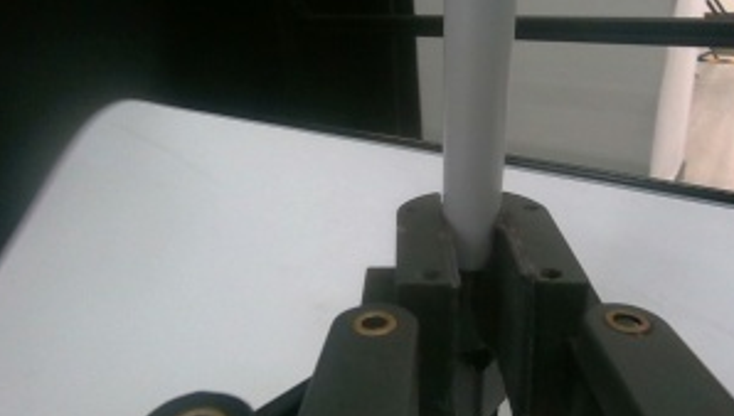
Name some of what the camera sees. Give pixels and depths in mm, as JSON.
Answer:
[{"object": "white marker", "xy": [474, 72], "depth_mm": 82}]

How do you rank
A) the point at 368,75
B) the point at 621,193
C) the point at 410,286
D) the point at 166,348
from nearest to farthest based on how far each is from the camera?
the point at 410,286
the point at 621,193
the point at 166,348
the point at 368,75

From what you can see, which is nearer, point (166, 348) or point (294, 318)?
point (294, 318)

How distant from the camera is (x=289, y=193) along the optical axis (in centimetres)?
19.1

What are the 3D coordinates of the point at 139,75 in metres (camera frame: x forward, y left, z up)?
(1.128, 0.456, 0.269)

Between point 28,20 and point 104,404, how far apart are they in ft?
3.255

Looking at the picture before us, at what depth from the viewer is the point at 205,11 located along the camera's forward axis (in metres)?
1.208

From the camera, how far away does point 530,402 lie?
0.250 feet

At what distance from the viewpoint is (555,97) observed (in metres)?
1.538

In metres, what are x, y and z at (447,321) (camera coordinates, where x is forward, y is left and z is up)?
(0.077, -0.012, -0.017)

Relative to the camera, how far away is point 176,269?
204 millimetres

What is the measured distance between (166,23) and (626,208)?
1.186 m

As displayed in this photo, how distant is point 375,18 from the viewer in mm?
1227

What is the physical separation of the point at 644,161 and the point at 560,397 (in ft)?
5.378

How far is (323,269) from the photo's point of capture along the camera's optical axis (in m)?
0.170

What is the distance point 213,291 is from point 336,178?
58mm

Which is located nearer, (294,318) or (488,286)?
(488,286)

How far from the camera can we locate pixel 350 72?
144.5cm
